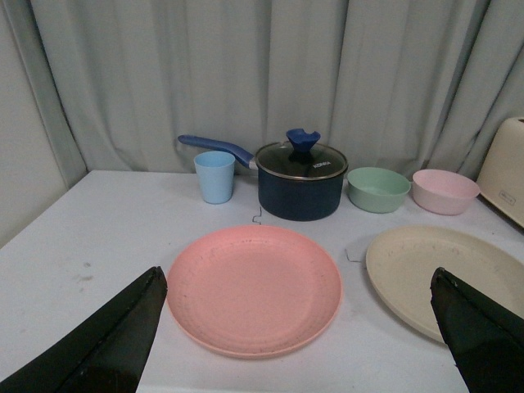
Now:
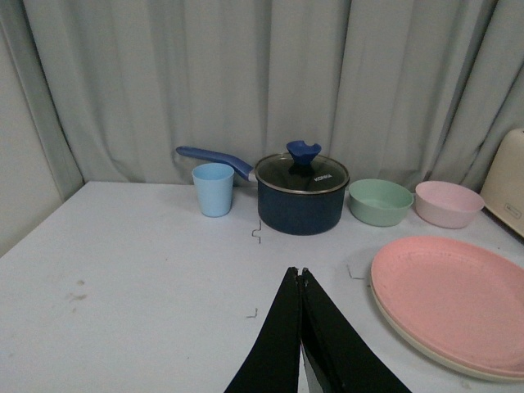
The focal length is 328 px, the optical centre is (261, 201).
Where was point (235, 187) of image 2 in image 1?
[236, 175]
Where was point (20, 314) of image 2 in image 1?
[30, 294]
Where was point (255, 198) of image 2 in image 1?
[256, 186]
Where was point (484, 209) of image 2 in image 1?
[479, 196]
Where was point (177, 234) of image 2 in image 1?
[179, 220]
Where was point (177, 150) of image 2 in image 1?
[179, 138]
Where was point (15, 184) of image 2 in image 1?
[21, 171]
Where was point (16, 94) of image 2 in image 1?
[22, 83]
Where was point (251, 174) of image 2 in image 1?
[252, 162]
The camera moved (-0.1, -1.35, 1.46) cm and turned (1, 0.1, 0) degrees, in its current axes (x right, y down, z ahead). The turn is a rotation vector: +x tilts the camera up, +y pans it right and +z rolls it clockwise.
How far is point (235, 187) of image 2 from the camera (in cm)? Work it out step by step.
Same point in image 1: (236, 175)
Lens distortion: small
Without the rotation = (236, 175) rotated by (-1, -0.1, 0) degrees = (235, 181)
Disparity in y = 181 - 187 = -6 px, too small to triangulate
Estimated depth ≈ 73.2 cm
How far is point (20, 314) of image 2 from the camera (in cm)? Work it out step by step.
Same point in image 1: (30, 294)
Lens distortion: small
Without the rotation = (30, 294) rotated by (-1, -0.1, 0) degrees = (28, 300)
Disparity in y = 300 - 314 = -14 px
Pixels from centre = 300 - 201 = 99 px
Depth = (focal length · move down - pixels from centre · move ahead) / disparity = (328 · (-1.35) - 99 · 1.46) / (-14) = (-442.8 - 144.54) / (-14) = -587.34 / (-14) = 42.0 cm
